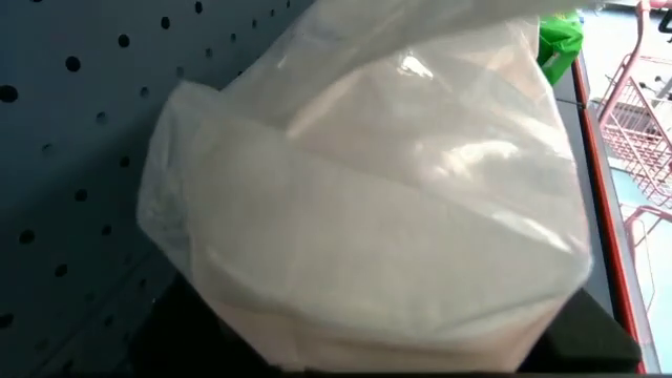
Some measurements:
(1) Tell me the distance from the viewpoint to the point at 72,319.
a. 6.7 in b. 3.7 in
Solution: a. 6.7 in
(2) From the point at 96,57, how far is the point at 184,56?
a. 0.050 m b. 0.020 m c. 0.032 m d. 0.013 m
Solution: a. 0.050 m
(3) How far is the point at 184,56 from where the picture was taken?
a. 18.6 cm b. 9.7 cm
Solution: a. 18.6 cm
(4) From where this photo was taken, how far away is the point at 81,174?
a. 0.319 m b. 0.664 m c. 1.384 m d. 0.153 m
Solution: d. 0.153 m
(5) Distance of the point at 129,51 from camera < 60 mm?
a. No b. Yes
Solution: a. No
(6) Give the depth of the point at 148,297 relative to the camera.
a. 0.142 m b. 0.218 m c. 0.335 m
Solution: b. 0.218 m
